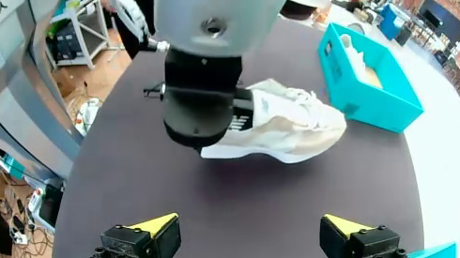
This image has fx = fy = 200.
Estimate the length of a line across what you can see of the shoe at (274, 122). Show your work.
Actual size ~ 12.5 cm
Opposite edges: (272, 156), (277, 82)
Size in the image = sqrt((277 - 272)**2 + (156 - 82)**2) = 74 px
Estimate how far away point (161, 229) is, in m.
0.084
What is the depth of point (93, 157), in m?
0.350
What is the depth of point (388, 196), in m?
0.431
